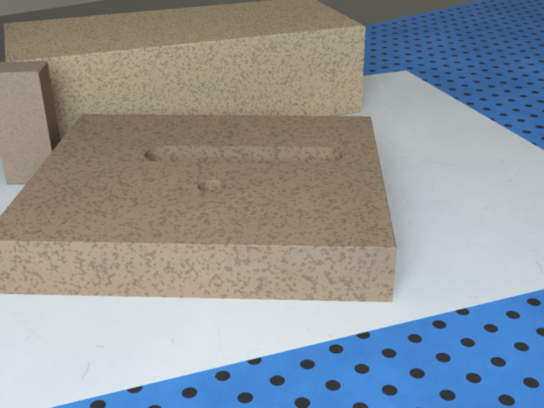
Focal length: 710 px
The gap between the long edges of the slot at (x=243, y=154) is 2 centimeters.
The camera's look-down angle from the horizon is 28 deg.
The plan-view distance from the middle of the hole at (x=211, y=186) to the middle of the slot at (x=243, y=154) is 4 centimeters.
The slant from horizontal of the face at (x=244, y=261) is 90 deg.
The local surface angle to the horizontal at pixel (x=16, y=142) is 90 deg.
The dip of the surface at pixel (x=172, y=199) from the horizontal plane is 0 deg.
